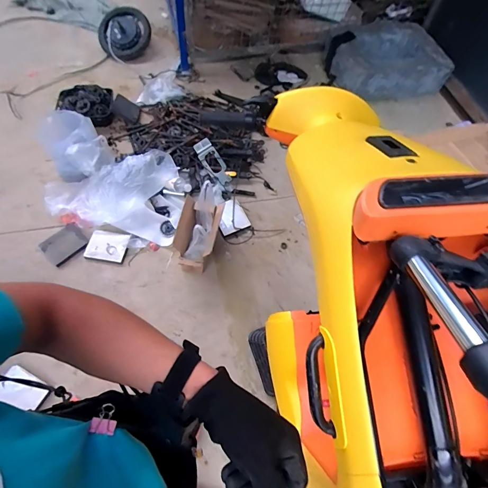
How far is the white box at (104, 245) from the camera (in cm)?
153.3
